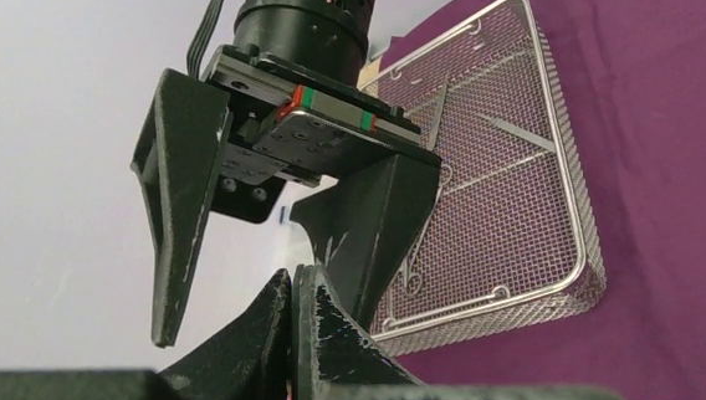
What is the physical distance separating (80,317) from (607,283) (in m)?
0.472

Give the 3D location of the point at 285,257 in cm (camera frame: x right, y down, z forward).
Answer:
(-9.1, 7.7, 71.1)

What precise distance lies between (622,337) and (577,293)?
0.160ft

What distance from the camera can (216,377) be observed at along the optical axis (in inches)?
2.99

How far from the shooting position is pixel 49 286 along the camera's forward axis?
49.1cm

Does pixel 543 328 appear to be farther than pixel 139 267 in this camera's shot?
No

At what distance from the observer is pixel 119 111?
607 millimetres

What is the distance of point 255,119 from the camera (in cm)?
19.4

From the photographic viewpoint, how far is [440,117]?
2.179 ft

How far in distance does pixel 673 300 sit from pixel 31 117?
1.967 feet

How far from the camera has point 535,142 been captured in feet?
1.788

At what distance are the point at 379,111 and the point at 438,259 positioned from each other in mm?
392

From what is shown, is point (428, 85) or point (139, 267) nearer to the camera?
point (139, 267)

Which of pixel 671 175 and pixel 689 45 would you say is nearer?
pixel 671 175

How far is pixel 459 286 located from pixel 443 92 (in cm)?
26.4

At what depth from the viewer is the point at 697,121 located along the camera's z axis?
1.460 feet

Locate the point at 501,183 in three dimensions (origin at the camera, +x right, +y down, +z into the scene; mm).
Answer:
(152, -17, 554)

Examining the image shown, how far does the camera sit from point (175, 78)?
164 mm

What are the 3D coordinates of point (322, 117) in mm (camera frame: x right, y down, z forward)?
(-10, -28, 179)

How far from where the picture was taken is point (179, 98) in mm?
163

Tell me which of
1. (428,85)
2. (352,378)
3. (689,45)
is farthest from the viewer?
(428,85)

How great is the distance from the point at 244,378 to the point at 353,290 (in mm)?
102

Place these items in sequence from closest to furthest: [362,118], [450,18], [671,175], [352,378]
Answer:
[352,378]
[362,118]
[671,175]
[450,18]
